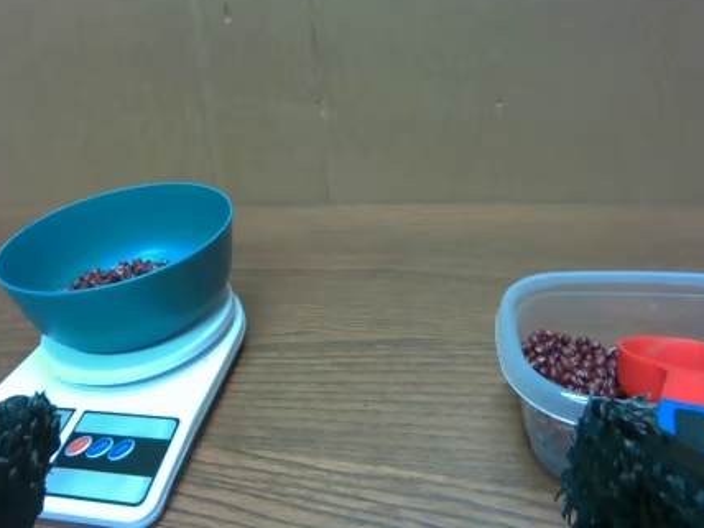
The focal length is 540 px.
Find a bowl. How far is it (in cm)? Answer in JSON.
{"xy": [165, 221], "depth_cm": 46.1}
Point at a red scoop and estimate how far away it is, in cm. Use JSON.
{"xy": [688, 370], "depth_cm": 25.4}
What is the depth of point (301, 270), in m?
0.51
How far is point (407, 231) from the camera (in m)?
0.56
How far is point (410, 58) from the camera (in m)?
0.56
